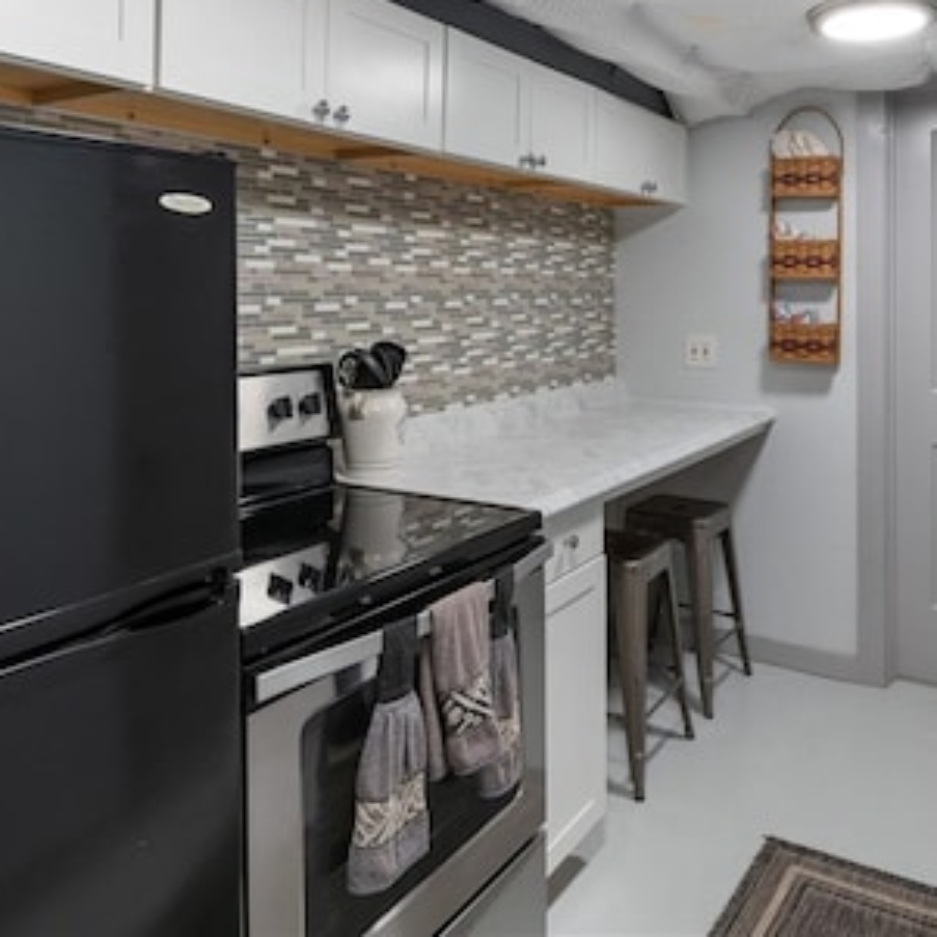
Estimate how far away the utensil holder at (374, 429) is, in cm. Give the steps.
Edges: (373, 389), (373, 470)
Actual size ≈ 19.3 cm
Apparent size = 470 − 389 = 81 px
Focal length ≈ 890 px
Distance = focal length × actual size ÷ apparent size = 890 × 19.3 ÷ 81 = 212.1 cm
